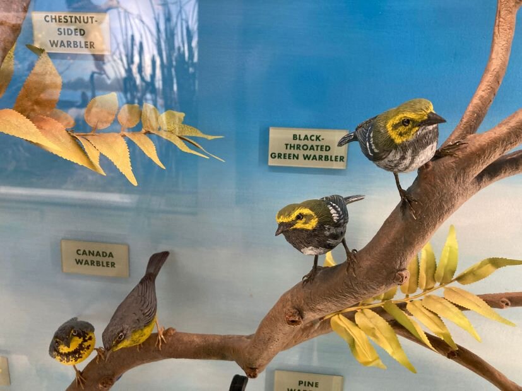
Query: How far does the yellow fern leaf located at (473, 304) extend at its longest? Answer in mm. No need to be exact.
Result: 73 mm
Query: How far does the museum label placard located at (72, 32) extend at its longest? Answer in mm. No need to be exact.
Result: 81 mm
Query: Tell me: the museum label placard located at (72, 32) or the bird perched on branch located at (400, 140), which is nearer the camera?
Result: the bird perched on branch
Query: Can you estimate how wide the bird perched on branch located at (400, 140) actually is? Answer in mm. No need to be exact.
Result: 48 mm
Query: Please compute the straight-line distance between the museum label placard located at (72, 32) and the bird perched on branch located at (400, 140). Answer in mm. No need to be exact.
Result: 376 mm
